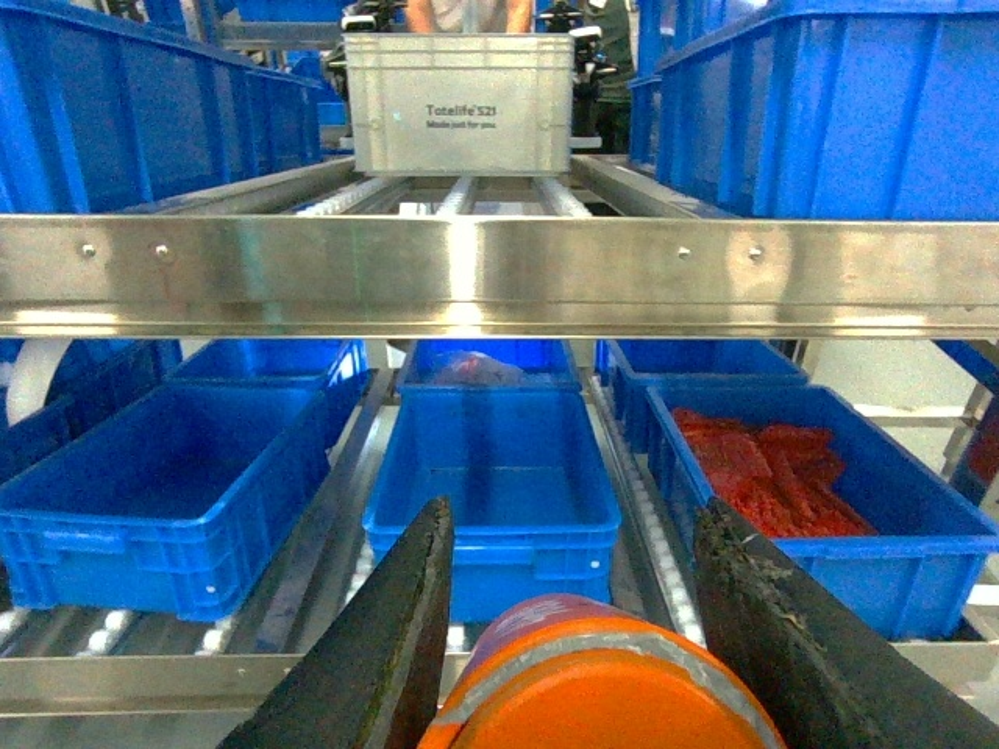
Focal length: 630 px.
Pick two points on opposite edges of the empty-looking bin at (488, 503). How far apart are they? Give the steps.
True size ≈ 32.2 cm
Opposite edges: (365, 517), (611, 491)
Apparent size = √((611 − 365)² + (517 − 491)²) = 247 px
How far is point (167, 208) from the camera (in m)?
0.568
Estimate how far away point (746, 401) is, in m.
1.156
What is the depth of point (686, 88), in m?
0.757
